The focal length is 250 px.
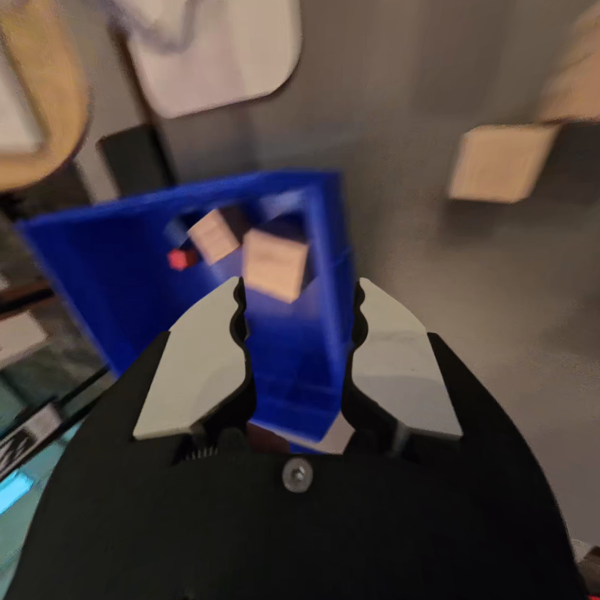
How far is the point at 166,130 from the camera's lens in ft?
0.898

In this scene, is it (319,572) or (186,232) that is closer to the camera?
(319,572)

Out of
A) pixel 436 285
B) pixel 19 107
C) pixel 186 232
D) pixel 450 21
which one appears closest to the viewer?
pixel 19 107

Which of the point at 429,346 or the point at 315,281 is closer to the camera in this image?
the point at 429,346

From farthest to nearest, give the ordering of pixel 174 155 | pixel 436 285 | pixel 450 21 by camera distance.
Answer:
pixel 174 155 > pixel 436 285 > pixel 450 21

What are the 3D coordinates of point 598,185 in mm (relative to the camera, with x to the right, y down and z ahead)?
(200, -77, 169)

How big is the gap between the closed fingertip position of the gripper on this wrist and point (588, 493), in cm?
41.3

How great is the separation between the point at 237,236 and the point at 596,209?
27.0 centimetres

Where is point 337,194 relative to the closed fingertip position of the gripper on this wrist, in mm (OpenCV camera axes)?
(29, -73, 56)

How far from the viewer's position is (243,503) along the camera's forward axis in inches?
1.78

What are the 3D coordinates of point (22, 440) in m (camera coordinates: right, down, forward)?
(-0.815, 0.411, 0.738)

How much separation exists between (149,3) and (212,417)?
34.0 cm

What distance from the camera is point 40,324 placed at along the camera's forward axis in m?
2.950

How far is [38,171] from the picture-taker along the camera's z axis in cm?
11.3

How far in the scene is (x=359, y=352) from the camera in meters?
0.082

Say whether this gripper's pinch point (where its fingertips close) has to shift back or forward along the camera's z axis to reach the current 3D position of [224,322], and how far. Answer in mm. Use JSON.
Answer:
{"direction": "back", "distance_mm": 49}

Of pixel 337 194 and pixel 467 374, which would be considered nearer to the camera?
pixel 467 374

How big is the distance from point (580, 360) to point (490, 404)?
0.825ft

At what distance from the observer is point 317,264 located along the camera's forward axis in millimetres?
193

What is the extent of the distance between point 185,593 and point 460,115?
0.260 meters

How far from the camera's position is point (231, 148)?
0.255 m

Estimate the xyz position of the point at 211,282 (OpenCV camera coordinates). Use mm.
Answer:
(-113, -22, 321)

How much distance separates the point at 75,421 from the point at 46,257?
4.682 ft

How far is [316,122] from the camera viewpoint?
0.215m

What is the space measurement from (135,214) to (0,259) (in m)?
3.567

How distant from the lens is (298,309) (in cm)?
28.7

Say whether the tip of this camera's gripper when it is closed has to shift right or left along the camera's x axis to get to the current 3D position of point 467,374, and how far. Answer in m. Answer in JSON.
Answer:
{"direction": "right", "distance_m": 0.050}
